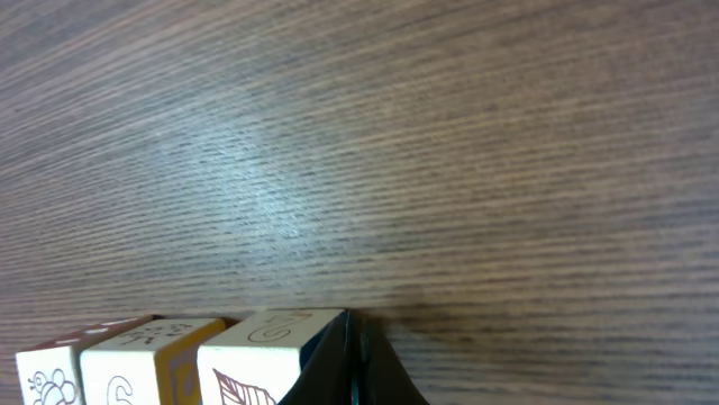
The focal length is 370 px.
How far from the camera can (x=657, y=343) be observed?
0.086m

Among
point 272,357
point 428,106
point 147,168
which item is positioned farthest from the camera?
point 147,168

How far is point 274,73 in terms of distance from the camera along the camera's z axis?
0.117m

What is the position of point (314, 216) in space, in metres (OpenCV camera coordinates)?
(-0.013, 0.005, 0.115)

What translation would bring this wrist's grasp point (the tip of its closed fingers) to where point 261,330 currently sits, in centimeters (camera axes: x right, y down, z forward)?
(-2.5, -0.1, 0.1)

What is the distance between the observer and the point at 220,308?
0.420 feet

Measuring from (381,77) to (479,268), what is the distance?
2.38 inches

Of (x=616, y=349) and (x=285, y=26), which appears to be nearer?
(x=616, y=349)

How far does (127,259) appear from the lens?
14.2 centimetres

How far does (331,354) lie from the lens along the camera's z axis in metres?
0.071

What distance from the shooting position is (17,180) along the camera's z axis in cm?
16.4

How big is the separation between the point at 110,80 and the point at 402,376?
0.152 meters

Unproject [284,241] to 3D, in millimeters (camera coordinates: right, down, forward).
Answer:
(-23, 13, 118)

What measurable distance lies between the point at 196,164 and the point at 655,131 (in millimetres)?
135

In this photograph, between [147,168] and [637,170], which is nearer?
[637,170]

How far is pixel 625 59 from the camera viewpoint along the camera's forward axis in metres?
0.086

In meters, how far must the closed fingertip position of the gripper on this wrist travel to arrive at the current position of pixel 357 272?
0.020

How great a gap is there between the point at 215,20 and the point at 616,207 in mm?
134

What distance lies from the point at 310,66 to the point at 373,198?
0.149ft

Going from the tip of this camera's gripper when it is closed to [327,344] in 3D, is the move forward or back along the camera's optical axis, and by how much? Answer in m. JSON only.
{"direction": "back", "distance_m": 0.020}

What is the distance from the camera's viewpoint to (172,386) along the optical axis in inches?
3.98

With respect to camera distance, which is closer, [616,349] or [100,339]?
[616,349]

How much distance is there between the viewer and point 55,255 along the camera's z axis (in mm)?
157

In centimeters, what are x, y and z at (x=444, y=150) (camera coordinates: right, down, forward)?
(2.4, -1.4, 10.1)

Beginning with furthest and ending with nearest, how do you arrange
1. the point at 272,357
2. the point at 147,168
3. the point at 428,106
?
the point at 147,168
the point at 428,106
the point at 272,357

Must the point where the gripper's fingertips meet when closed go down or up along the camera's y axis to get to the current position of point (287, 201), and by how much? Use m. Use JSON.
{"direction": "up", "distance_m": 0.035}

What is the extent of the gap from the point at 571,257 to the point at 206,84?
12.5cm
